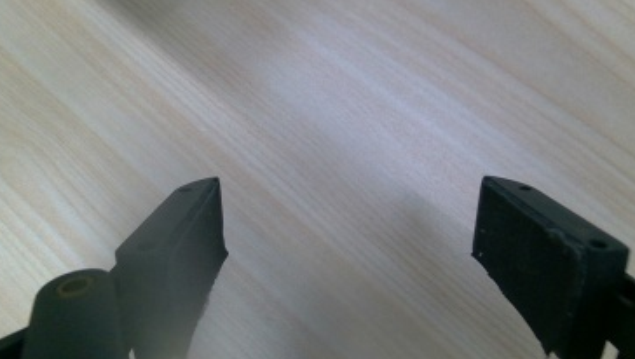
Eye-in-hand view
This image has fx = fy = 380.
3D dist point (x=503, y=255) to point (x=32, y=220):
17.0 cm
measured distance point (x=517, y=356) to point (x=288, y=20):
15.1 cm
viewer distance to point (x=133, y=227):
14.8 cm
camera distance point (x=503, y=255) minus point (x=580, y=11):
-5.2 cm
